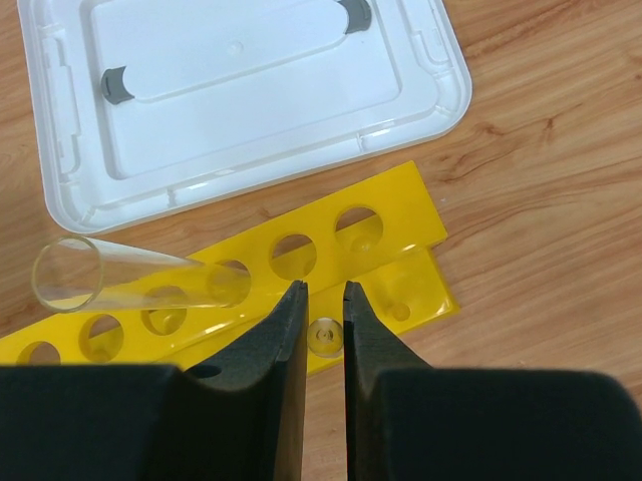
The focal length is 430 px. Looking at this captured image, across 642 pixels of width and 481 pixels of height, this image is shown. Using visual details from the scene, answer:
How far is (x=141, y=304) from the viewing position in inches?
5.15

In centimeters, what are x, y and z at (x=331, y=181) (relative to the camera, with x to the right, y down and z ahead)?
(0.8, -4.0, 29.1)

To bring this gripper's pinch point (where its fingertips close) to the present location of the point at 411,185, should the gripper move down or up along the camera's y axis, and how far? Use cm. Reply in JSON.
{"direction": "up", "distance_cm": 4.3}

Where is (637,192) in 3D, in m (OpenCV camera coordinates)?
(0.201, -0.030, 0.260)

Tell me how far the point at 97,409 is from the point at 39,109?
0.356m

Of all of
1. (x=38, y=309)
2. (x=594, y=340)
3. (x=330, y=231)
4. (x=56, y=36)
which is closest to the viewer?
(x=330, y=231)

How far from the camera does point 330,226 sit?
193 millimetres

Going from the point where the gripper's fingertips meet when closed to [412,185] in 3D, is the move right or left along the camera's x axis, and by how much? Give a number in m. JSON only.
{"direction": "right", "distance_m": 0.039}

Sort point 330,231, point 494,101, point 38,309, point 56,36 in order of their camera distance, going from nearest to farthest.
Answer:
point 330,231 → point 494,101 → point 38,309 → point 56,36

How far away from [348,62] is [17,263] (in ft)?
0.895

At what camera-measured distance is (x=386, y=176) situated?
0.638 feet

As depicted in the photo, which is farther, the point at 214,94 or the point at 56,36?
the point at 56,36

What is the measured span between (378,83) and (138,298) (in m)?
0.228

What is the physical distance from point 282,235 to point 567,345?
18.8cm

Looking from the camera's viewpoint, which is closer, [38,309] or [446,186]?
[446,186]

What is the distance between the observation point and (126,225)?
0.305m

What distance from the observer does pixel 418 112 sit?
0.281 m

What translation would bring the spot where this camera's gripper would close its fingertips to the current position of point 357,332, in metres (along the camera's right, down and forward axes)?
(0.005, 0.002, -0.052)

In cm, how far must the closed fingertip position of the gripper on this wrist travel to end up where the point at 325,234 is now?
4.8

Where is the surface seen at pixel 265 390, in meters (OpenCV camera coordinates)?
(-0.008, 0.022, 0.065)

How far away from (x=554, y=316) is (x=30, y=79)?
1.291 ft

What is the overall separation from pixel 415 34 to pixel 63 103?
0.256m

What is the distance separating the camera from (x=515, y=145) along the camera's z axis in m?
0.277

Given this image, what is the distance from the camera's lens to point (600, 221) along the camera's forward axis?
0.261 m

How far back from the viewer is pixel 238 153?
29.9 centimetres

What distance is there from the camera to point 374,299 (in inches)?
10.28

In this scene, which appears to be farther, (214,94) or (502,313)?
(214,94)
